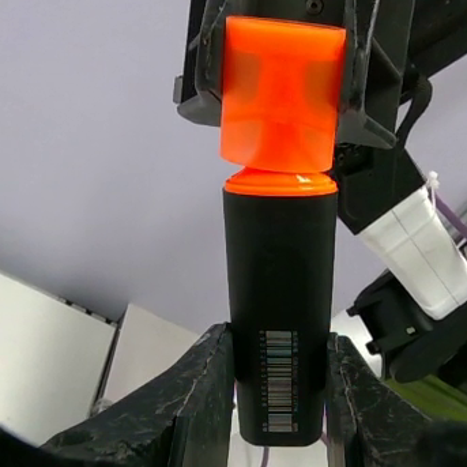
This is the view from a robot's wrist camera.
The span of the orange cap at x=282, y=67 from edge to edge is three centimetres.
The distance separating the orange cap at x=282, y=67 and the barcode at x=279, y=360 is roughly six centimetres.
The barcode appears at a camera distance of twelve centimetres.
